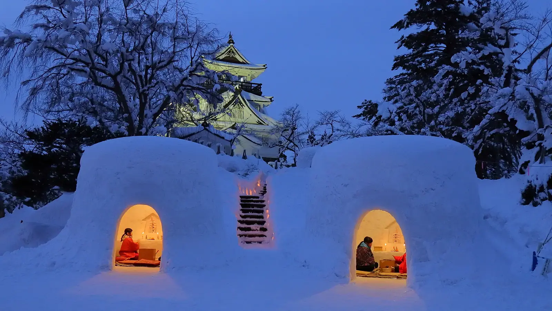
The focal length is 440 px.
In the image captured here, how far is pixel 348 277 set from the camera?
7688 mm

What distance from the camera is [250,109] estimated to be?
28297 mm

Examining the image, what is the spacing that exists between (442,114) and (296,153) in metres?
9.28

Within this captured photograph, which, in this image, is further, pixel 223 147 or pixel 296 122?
pixel 296 122

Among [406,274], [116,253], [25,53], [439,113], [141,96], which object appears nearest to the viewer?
[406,274]

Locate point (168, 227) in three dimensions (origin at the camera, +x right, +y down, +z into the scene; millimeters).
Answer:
(-2051, 1373, 8375)

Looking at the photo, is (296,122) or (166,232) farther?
(296,122)

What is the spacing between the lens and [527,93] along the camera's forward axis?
36.5 ft

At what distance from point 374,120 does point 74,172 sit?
500 inches

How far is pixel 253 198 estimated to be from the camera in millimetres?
12133

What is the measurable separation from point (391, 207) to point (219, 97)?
885 centimetres

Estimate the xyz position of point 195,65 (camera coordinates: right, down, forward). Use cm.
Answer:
(-261, -291, 1419)

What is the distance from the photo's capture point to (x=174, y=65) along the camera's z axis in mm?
14500

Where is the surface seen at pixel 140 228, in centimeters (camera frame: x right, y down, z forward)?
(-335, 180, 1083)

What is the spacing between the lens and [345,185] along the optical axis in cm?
802

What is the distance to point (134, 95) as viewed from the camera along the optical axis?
49.0 ft

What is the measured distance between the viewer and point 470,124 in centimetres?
1595

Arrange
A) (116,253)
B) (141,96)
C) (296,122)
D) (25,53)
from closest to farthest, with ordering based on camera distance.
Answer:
(116,253) → (25,53) → (141,96) → (296,122)

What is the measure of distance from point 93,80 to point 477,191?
11143mm

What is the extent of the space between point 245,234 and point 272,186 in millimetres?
2461

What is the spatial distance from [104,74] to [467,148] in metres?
11.3

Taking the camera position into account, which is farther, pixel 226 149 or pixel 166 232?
pixel 226 149

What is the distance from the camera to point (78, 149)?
43.3 ft
